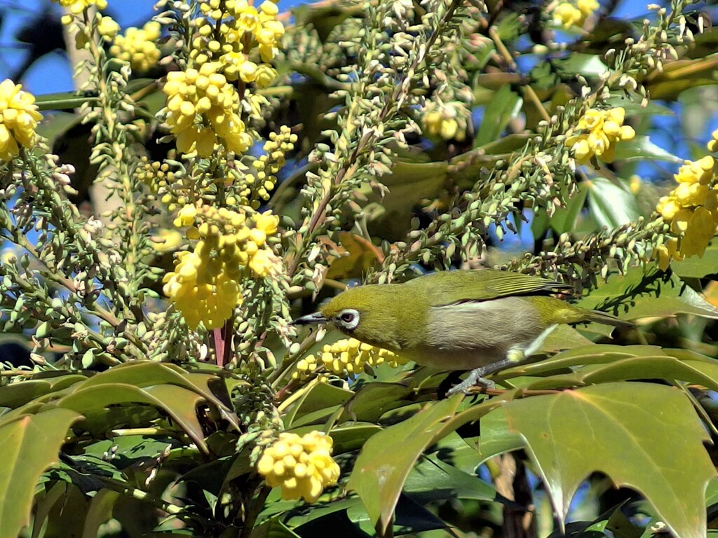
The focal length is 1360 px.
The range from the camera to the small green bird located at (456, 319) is 50 cm.
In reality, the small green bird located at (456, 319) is 4 cm wide.
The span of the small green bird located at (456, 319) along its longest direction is 12 cm.
